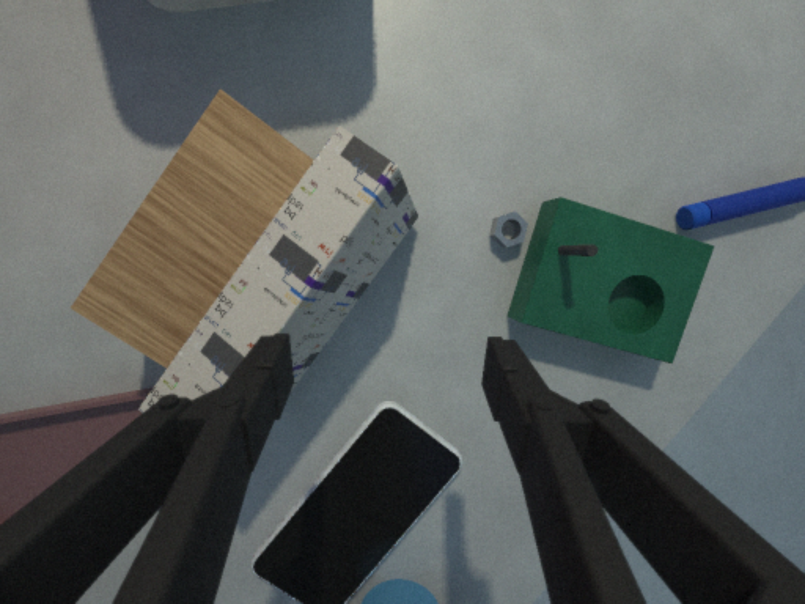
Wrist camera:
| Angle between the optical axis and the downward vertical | 9° |
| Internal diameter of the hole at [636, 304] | 1.4 inches |
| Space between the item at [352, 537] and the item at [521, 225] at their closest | 4.8 inches |
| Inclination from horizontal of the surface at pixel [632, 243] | 0° |
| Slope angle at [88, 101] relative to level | 0° |
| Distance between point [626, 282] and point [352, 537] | 9.6 inches |
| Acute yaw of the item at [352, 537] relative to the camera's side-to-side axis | 50° |
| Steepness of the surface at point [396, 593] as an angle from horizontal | 90° |
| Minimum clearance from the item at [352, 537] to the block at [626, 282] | 3.5 inches |
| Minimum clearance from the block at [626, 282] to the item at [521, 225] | 0.3 inches |
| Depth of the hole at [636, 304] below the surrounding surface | 0.6 inches |
